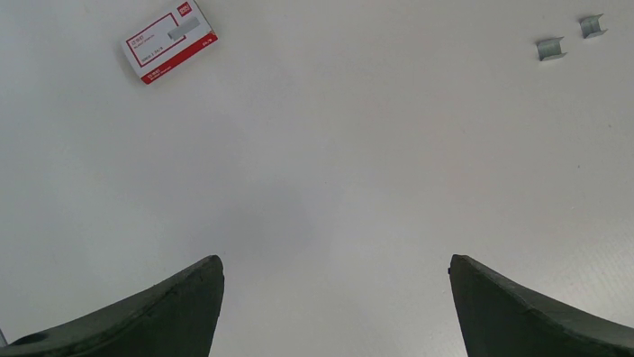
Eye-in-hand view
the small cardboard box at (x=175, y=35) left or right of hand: left
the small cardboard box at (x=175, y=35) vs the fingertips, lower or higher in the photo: higher
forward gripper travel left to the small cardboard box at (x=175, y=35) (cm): 22.1
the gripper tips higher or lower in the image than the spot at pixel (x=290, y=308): higher
